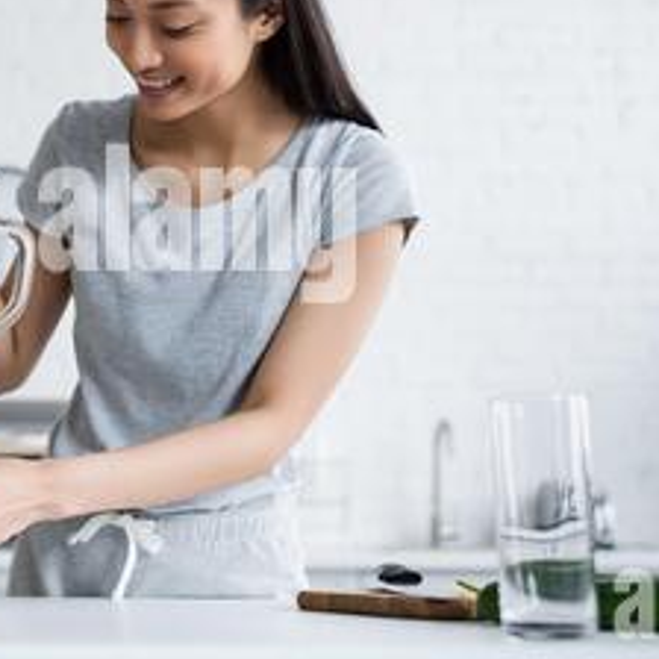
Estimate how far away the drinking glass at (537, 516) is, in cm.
72.2
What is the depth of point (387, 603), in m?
0.873
